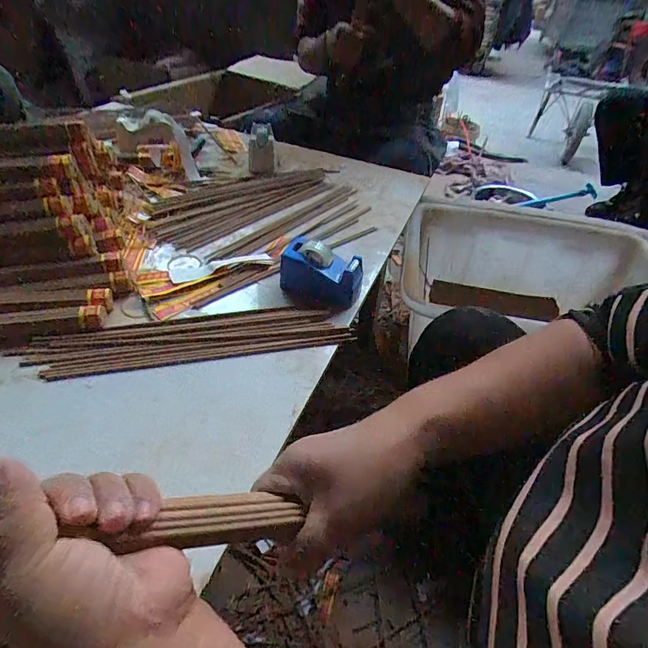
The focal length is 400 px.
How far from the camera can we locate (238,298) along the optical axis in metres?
0.500

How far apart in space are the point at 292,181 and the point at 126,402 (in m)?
0.502

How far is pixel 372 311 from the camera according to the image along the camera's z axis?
3.668ft

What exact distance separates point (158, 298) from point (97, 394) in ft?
0.454

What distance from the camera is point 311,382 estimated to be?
41.2 cm

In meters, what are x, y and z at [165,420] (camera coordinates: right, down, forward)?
(-0.148, 0.090, 0.370)

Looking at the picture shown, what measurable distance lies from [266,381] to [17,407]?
22.9cm

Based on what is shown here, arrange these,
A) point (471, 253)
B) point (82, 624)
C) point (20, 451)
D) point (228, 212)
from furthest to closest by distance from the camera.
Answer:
point (471, 253) → point (228, 212) → point (20, 451) → point (82, 624)

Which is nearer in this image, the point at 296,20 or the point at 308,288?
the point at 308,288

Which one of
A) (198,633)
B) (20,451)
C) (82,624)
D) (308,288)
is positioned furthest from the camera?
(308,288)

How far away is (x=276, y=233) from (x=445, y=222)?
503 mm

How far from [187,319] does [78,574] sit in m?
0.313

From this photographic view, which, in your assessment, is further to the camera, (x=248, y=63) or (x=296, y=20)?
(x=248, y=63)

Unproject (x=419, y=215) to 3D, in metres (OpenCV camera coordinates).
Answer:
(0.219, -0.248, 0.911)

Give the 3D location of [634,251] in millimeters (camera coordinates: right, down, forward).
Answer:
(725, -170, 932)

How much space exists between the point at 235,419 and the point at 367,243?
346 mm

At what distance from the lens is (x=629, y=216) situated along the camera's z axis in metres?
1.484

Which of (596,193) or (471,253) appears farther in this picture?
(596,193)

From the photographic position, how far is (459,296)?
1.055 metres

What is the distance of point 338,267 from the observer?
492 mm

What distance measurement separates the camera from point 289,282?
0.504 metres

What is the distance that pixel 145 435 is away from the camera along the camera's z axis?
0.359 meters

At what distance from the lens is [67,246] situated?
0.464 meters
